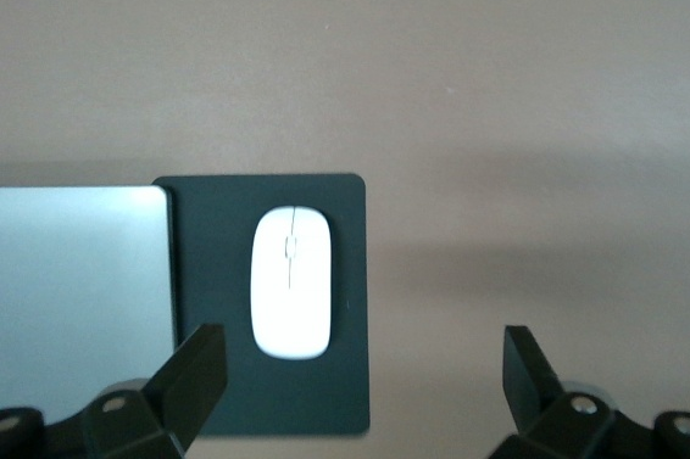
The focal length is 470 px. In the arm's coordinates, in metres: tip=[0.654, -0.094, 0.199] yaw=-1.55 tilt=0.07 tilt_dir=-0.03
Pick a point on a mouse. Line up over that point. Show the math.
Mouse: pixel (290, 279)
Where the gripper would land: (380, 248)
Offset right in the picture: about -0.065 m
Offset up in the picture: about -0.020 m
Picture right, in the arm's axes = (cos(yaw), sin(yaw)) = (cos(-1.55), sin(-1.55)) = (0.021, -1.000)
Picture up, in the arm's axes = (-sin(yaw), cos(yaw)) = (1.000, 0.021)
Move = offset right * picture right + offset up * picture up = -0.065 * (0.021, -1.000) + (-0.020) * (1.000, 0.021) = (-0.021, 0.065) m
Target = tip + move = (0.654, -0.094) + (-0.021, 0.065) = (0.633, -0.029) m
Distance to move = sqrt((-0.021)^2 + 0.065^2) = 0.068 m
Lined up before the move (within 0.02 m)? 0.068 >= 0.02, so no
